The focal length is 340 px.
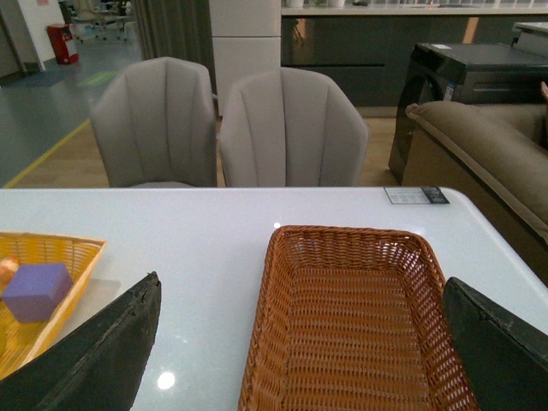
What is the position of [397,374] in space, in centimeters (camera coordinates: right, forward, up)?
(15.1, 41.5, -20.2)

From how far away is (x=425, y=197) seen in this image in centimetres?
79.9

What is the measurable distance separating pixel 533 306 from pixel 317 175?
2.305 ft

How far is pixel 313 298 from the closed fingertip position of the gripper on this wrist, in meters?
0.435

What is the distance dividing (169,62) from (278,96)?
41.5cm

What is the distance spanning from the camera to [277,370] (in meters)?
0.405

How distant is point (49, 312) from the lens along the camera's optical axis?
0.457 metres

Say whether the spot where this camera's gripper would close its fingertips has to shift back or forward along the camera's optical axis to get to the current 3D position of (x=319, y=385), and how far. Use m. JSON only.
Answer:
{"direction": "forward", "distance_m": 0.304}

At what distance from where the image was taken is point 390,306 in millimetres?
505

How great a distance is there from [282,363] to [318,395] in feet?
0.182

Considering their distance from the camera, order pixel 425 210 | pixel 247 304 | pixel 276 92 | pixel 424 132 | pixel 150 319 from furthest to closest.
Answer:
pixel 424 132 → pixel 276 92 → pixel 425 210 → pixel 247 304 → pixel 150 319

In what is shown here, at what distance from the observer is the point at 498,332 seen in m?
0.078

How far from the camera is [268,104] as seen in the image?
1.020 meters

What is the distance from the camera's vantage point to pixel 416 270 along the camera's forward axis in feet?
1.714

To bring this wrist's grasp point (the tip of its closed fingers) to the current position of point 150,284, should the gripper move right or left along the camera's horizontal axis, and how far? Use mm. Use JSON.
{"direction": "left", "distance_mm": 41}

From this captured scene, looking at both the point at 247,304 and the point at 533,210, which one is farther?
the point at 533,210

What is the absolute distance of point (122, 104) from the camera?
1.182m

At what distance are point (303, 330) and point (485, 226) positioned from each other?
492mm

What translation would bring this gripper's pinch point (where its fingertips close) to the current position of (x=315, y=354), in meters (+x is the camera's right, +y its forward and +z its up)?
(0.046, 0.340, -0.165)

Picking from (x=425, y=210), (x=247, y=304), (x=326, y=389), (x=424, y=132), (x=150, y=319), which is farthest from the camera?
(x=424, y=132)

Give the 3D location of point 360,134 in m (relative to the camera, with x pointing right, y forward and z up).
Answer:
(0.260, 1.023, 0.227)

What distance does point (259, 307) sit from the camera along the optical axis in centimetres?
42.9

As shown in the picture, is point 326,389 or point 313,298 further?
point 313,298

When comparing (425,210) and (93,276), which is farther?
(425,210)

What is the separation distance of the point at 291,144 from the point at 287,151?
0.091 feet

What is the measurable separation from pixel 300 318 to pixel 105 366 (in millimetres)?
438

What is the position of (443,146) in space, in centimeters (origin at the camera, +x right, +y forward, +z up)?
(68.6, 137.1, 25.4)
